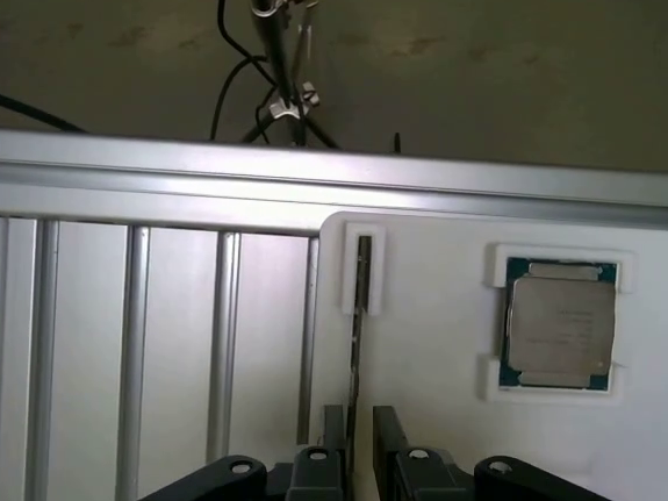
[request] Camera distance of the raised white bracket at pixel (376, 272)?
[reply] 17.8 cm
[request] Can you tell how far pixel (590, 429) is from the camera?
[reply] 19.7 cm
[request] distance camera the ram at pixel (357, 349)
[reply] 19.1 cm
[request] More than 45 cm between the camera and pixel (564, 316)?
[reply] No
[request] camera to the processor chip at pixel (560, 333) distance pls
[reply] 18.3 cm
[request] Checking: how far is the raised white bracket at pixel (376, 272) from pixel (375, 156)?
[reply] 5.5 cm
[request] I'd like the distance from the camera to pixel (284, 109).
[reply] 65.7 cm
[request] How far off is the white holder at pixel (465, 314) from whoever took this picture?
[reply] 19.4 cm
